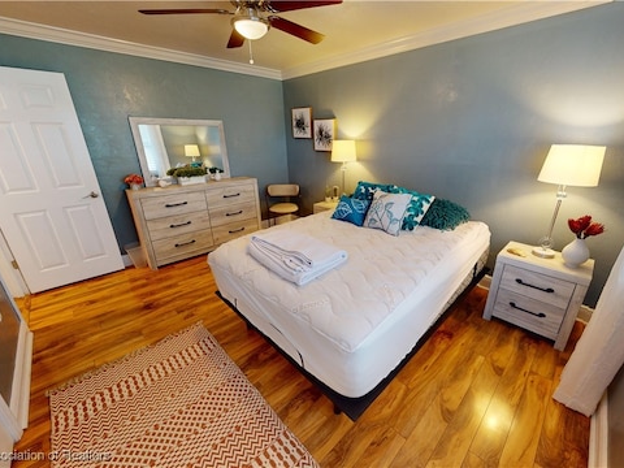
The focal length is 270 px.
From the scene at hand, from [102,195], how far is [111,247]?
561 millimetres

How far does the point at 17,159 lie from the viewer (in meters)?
2.52

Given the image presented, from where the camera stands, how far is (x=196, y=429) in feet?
4.73

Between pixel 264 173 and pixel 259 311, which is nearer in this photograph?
pixel 259 311

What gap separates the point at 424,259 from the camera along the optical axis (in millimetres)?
1607

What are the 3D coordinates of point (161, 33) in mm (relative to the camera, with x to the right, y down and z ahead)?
(-1331, -1819, 2545)

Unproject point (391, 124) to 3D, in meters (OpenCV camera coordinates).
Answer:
(0.89, -1.18, 2.81)

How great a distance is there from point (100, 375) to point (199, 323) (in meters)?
0.63

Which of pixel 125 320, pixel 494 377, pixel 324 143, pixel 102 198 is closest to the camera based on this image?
pixel 494 377

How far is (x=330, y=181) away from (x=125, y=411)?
120 inches

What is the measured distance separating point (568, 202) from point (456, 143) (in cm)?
98

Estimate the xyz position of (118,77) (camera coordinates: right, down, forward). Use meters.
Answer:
(-1.92, -1.59, 2.89)

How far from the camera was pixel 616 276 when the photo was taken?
3.51 ft

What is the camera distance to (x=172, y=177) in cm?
335

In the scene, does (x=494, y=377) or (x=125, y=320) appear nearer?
(x=494, y=377)

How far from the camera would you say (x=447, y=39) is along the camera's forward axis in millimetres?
2218

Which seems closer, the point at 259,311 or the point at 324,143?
the point at 259,311

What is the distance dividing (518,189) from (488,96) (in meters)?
0.81

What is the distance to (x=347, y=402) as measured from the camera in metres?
1.23

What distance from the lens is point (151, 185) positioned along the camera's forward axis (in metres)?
3.26

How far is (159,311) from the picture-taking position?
2.42 m

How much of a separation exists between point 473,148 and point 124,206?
3.69 meters

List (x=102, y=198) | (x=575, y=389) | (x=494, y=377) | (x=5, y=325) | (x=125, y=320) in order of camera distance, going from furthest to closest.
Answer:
(x=102, y=198)
(x=125, y=320)
(x=5, y=325)
(x=494, y=377)
(x=575, y=389)
